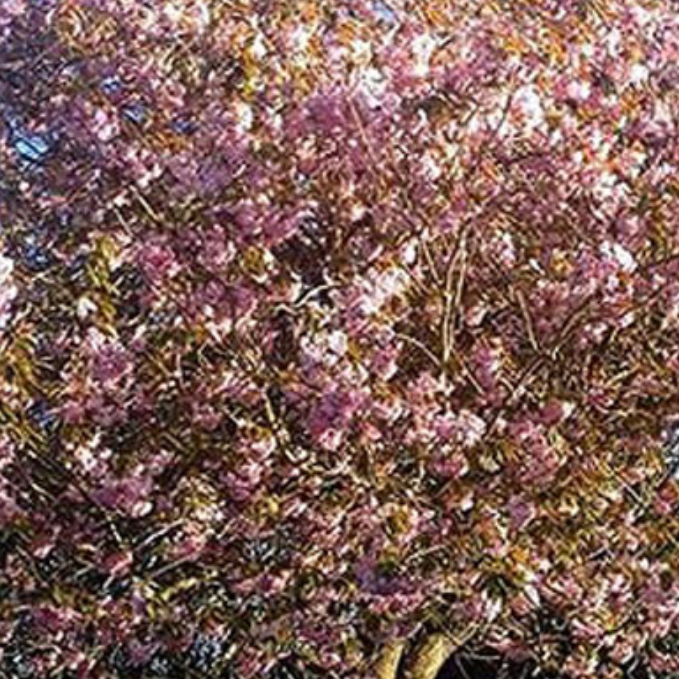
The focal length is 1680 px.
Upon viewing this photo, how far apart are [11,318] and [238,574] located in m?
1.45

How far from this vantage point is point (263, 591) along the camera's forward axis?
7.23 meters

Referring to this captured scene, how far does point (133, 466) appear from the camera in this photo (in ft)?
22.3

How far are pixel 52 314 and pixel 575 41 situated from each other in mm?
2641

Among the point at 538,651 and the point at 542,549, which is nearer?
the point at 542,549

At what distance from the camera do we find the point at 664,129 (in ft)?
26.8

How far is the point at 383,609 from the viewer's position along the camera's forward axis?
7422 mm

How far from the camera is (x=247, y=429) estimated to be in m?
6.67

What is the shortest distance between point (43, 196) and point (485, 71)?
2.03 meters

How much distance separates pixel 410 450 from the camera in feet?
22.9

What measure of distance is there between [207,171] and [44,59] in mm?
1448

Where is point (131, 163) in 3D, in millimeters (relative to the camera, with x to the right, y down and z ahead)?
(-884, -748, 7222)

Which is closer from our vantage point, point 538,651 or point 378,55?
point 378,55

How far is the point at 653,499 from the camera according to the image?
8066mm

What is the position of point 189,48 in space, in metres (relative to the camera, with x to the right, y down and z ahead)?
(-0.66, -1.28, 7.48)

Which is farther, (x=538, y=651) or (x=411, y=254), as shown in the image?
(x=538, y=651)

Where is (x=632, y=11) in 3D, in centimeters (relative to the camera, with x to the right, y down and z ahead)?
(148, -166, 855)

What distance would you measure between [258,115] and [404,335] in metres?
1.10

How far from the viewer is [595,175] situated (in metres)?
7.36

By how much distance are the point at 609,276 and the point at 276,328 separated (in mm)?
1452

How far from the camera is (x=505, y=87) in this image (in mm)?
7186
